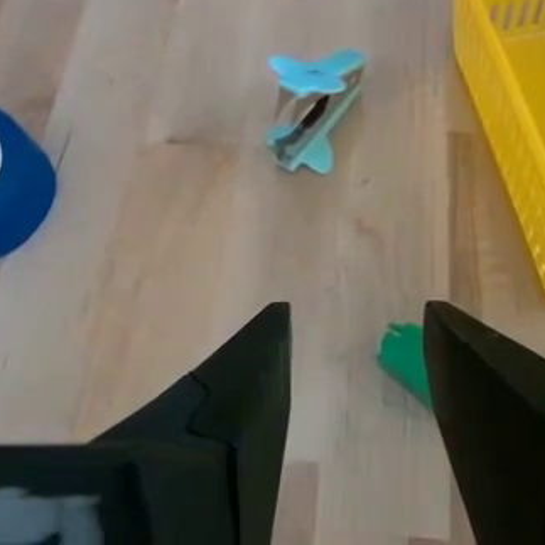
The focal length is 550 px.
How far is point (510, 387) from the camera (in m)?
0.075
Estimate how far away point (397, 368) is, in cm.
19.0
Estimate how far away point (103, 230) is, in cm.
22.3
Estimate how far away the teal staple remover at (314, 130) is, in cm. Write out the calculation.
Real size ~ 4.4 cm
Edges: (313, 171), (316, 61)
Size in pixels = sqrt((316 - 313)**2 + (171 - 61)**2) = 110 px
Distance from the camera = focal length * real size / size in pixels = 550 * 4.4 / 110 = 22.0 cm
